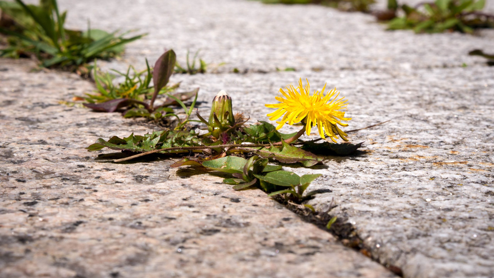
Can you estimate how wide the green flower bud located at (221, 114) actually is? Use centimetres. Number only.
1.0

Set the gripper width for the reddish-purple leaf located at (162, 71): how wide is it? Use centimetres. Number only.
1.0

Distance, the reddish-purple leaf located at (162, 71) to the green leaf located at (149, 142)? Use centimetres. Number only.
5.8

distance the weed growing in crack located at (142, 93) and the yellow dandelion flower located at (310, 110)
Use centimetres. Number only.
12.6

